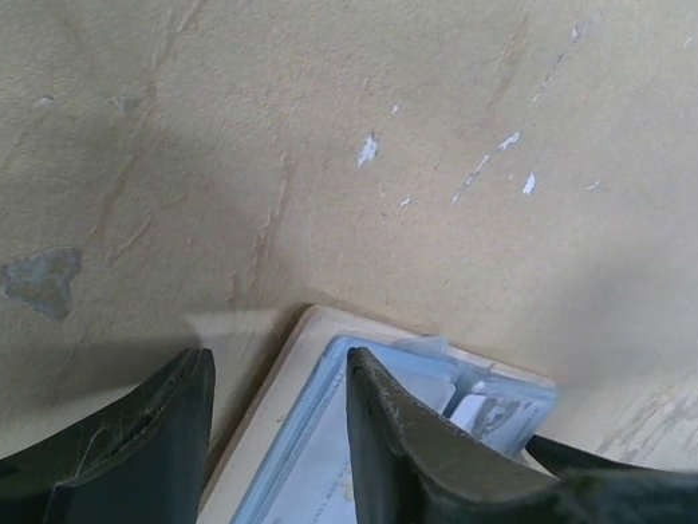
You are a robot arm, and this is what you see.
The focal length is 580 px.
Estimate the distance from the camera to the spot at (491, 503).
Answer:
41 mm.
Which is farther away in this picture, the spot at (671, 138) or the spot at (386, 43)?
Answer:
The spot at (671, 138).
From the camera, how far is the spot at (508, 38)?
Answer:
163 mm.
Estimate how far from the lens the spot at (336, 278) is.
Answer:
165 mm.
What distance separates the spot at (462, 193) from the camera?
Answer:
180 mm.
Does the spot at (319, 122) sit beyond the 340 mm mark from the camera?
Answer:
No.
